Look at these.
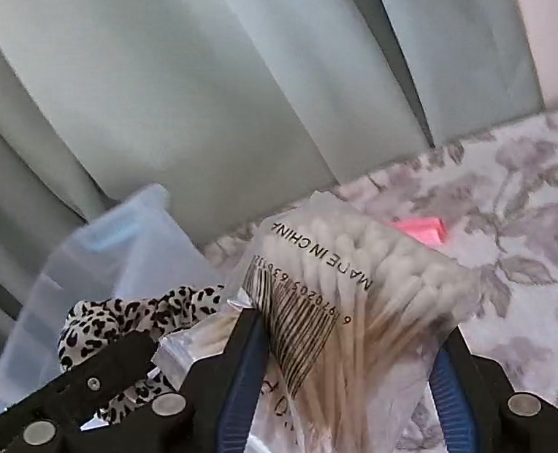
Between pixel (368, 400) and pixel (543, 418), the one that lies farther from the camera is pixel (368, 400).
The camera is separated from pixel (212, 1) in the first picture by 32.5 cm.
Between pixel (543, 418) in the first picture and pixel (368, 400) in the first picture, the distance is 5.0 cm.
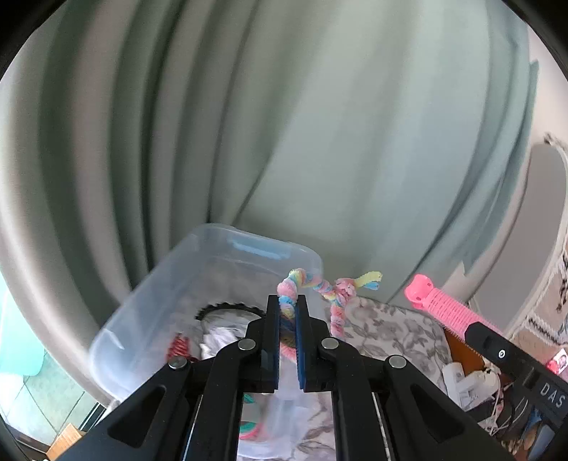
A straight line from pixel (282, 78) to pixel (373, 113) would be 16.1 cm long.
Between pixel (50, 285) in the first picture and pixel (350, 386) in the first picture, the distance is 42.2 cm.
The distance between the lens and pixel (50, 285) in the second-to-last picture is 43.4 cm.
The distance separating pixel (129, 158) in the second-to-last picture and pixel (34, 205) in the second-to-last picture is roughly 14.5 cm.
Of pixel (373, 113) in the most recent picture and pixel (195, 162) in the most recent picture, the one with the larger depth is pixel (195, 162) in the most recent picture.
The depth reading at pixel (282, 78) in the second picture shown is 31.3 cm.
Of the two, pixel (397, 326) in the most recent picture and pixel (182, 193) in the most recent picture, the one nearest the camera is pixel (182, 193) in the most recent picture.
